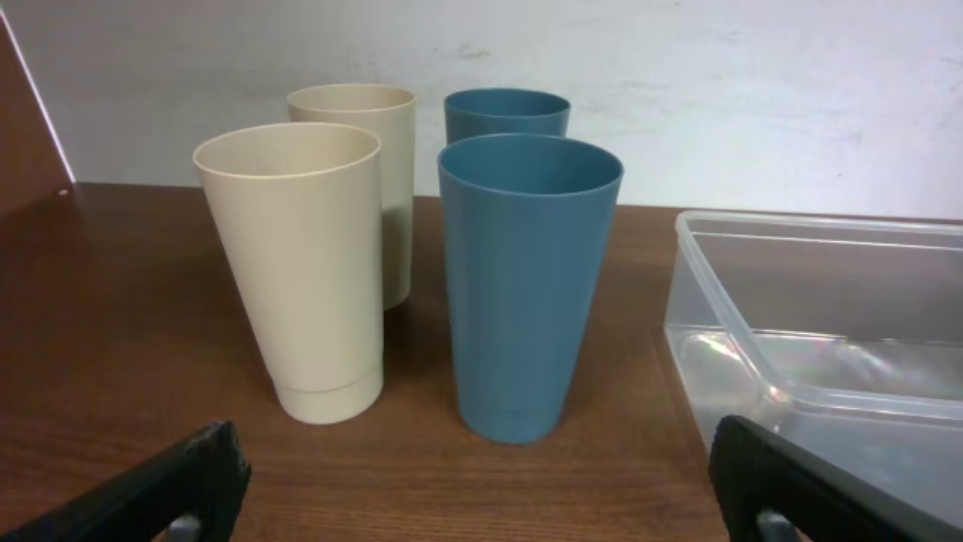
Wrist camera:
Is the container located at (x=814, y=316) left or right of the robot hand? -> Right, that's it.
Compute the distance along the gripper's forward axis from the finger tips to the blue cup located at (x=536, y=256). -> Still 12.8 cm.
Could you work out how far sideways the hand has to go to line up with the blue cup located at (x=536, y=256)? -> It's 2.4 cm right.
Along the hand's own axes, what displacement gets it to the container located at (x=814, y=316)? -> Go 26.3 cm right, 12.8 cm down and 25.9 cm forward.
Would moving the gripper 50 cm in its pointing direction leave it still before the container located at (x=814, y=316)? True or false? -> false
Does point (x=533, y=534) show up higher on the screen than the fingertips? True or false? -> False.
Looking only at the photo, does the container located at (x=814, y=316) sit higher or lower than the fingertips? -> The container located at (x=814, y=316) is higher in the photo.
